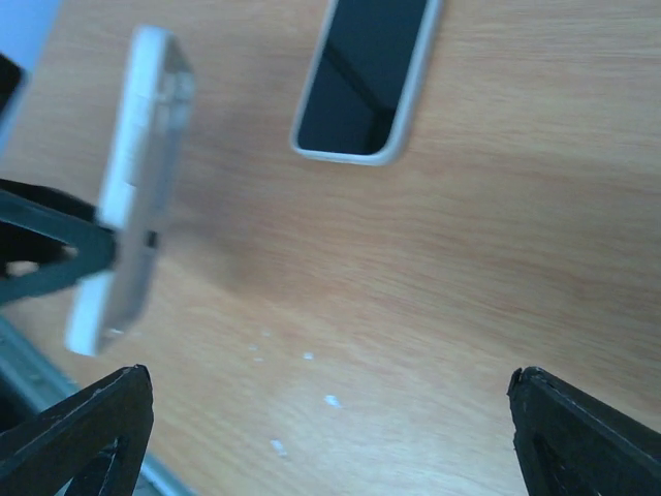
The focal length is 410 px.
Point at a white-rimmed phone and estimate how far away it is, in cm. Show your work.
Position in the image: (159, 82)
Edge pixels: (100, 350), (172, 33)
Apparent span = √((172 - 100)² + (350 - 33)²) = 325 px
True span ≈ 14.6 cm
Depth = focal length × true span / apparent span = 410 × 14.6 / 325 = 18.4 cm
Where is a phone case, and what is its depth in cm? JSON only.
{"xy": [414, 82], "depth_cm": 23.1}
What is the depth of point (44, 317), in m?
0.39
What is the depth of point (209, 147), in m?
0.32
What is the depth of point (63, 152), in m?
0.44
